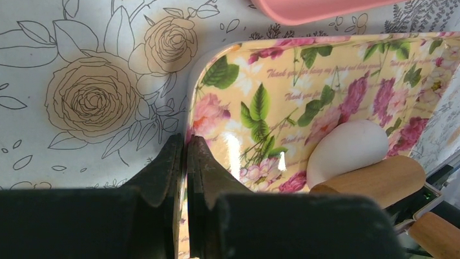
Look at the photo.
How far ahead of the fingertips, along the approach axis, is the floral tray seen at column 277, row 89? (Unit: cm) 3.4 cm.
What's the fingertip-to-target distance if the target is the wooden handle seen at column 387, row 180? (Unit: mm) 164 mm.
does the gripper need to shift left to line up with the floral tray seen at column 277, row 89 No.
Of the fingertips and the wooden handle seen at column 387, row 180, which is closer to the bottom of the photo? The wooden handle seen at column 387, row 180.
